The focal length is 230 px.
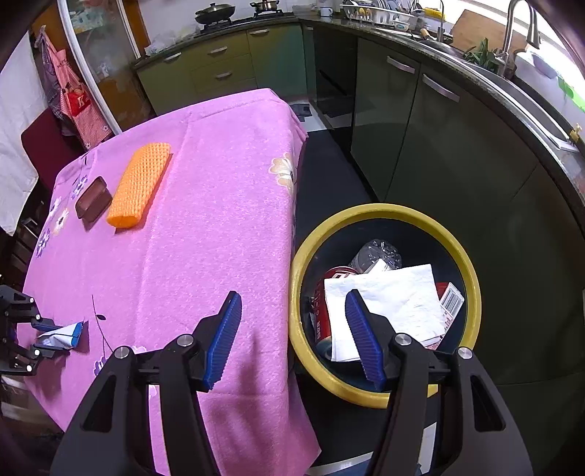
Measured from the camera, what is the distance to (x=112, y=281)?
7.72 inches

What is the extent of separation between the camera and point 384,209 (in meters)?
0.259

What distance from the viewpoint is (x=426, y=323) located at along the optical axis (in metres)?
0.200

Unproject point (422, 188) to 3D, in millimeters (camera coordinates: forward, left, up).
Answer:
(613, -422, 171)

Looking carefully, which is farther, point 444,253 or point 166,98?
point 166,98

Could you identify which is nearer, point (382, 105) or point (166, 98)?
point (382, 105)

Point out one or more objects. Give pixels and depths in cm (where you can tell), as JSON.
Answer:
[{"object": "red can", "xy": [320, 308], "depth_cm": 23.4}, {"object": "barcoded packet", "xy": [452, 298], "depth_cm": 20.4}, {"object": "crushed clear bottle", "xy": [378, 253]}, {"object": "white napkin", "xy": [395, 297], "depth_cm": 21.4}]

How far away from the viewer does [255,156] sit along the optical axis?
0.853ft

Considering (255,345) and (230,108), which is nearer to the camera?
(255,345)

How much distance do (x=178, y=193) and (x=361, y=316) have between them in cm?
24.4

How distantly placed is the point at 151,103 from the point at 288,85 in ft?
3.682

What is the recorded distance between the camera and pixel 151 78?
43.79 inches

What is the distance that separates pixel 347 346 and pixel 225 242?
0.150 metres

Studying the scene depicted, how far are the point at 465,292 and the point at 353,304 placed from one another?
0.212m

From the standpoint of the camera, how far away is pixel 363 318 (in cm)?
9.1

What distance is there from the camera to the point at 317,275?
26.3 centimetres

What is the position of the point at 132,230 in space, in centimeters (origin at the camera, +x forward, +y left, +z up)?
(22.8, 19.3, 1.4)

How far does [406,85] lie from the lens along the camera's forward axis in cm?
49.0
